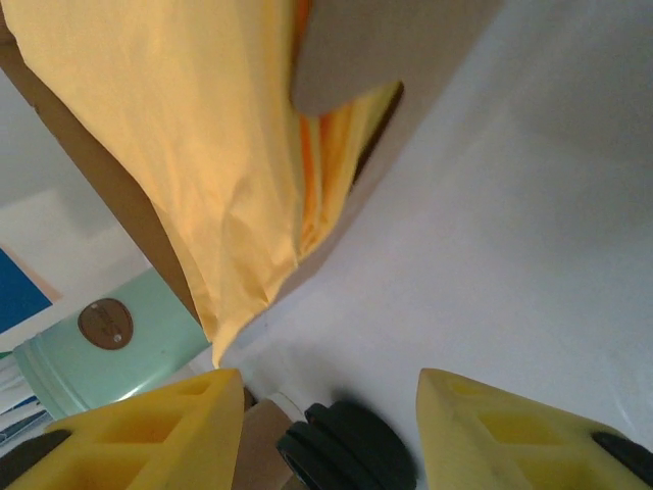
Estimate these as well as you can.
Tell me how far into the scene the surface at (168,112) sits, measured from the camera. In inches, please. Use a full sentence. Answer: The estimated depth of the surface at (168,112) from the camera is 5.1 inches.
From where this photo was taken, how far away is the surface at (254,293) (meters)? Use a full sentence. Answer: The z-distance from the camera to the surface at (254,293) is 0.123 meters.
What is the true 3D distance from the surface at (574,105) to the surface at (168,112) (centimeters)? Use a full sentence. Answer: As the crow flies, the surface at (574,105) to the surface at (168,112) is 11.3 centimeters.
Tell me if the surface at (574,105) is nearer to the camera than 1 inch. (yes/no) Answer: No
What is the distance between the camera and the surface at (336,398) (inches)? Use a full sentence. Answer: The distance between the lens and the surface at (336,398) is 10.9 inches.
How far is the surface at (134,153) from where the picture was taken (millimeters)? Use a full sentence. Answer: The distance between the lens and the surface at (134,153) is 175 millimeters.
